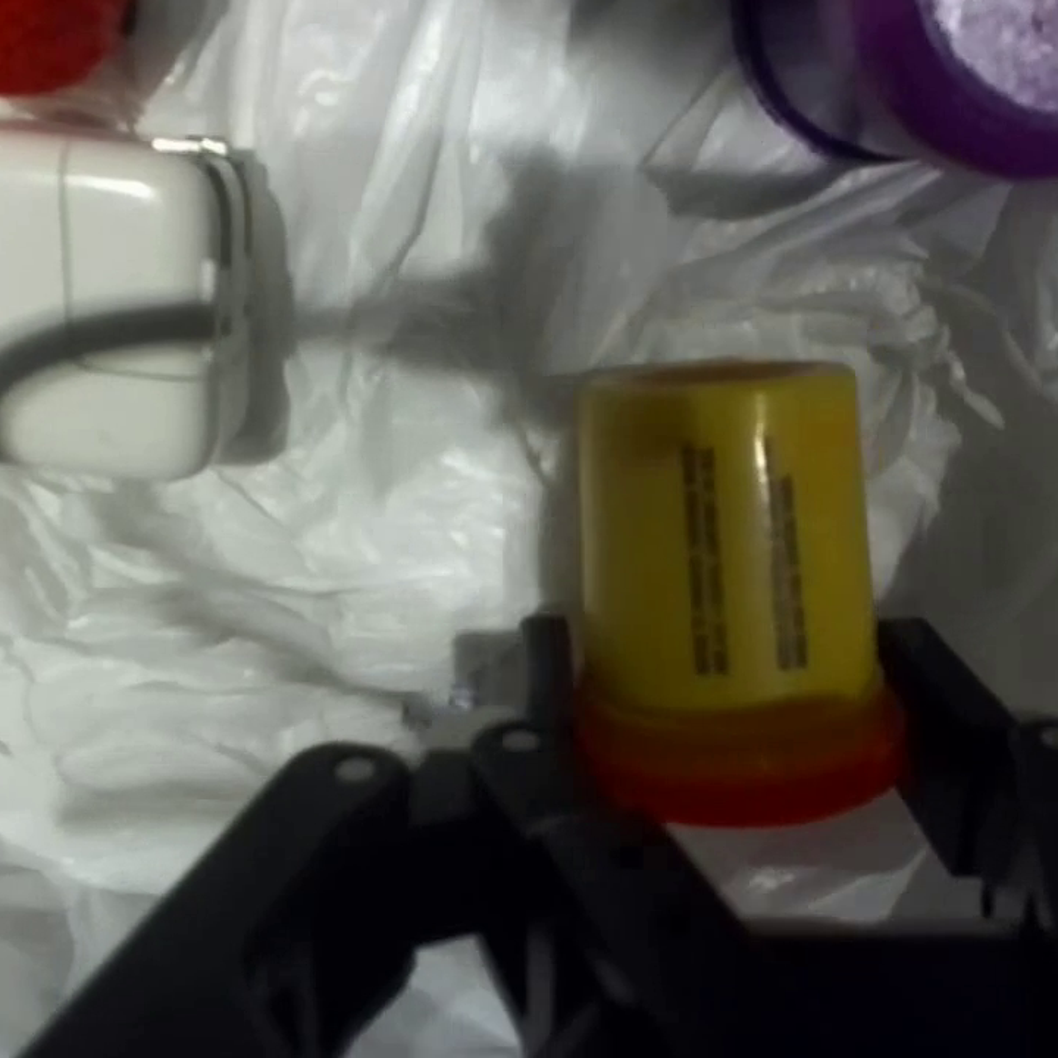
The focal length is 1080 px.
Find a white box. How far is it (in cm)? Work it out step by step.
Position in the image: (130, 221)
Opposite edges: (41, 469), (61, 132)
Apparent size = sqrt((61 - 41)**2 + (469 - 132)**2) = 338 px
Physical size ~ 4.4 cm
Distance = focal length * physical size / apparent size = 1080 * 4.4 / 338 = 14.1 cm
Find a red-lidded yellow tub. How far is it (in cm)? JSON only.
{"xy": [731, 545], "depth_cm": 13.4}
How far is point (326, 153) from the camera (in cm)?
15.5
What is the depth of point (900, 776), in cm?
15.4
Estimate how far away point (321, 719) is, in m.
0.187
